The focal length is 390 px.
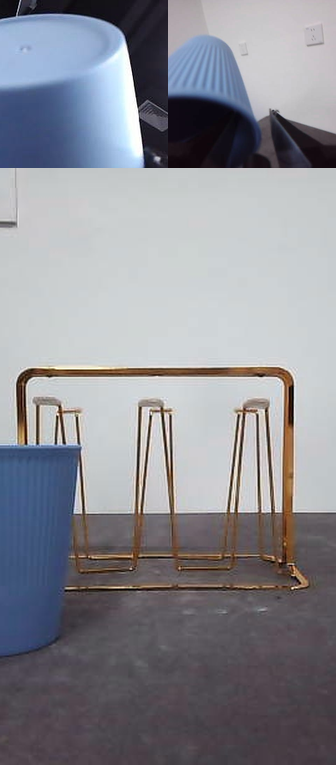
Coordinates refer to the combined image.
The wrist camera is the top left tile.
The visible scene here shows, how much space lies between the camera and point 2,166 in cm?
9.1

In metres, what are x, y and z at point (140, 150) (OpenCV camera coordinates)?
(0.016, 0.019, 0.113)

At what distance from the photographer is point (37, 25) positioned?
0.118m

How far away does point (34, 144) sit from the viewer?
0.090 metres

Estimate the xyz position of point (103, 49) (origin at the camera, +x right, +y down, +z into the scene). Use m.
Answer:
(0.005, -0.009, 0.102)

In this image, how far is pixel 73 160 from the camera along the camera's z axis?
0.093m

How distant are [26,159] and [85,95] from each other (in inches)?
0.81

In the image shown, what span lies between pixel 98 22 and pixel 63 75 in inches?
1.26

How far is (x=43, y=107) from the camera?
8.9cm

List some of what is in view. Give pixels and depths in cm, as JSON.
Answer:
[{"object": "pale blue ribbed plastic cup", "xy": [36, 151], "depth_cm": 9.0}]

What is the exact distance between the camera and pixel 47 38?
0.358ft

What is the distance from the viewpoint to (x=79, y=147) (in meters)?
0.094

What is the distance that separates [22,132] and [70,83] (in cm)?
1.6

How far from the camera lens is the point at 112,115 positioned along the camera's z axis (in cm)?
9.9
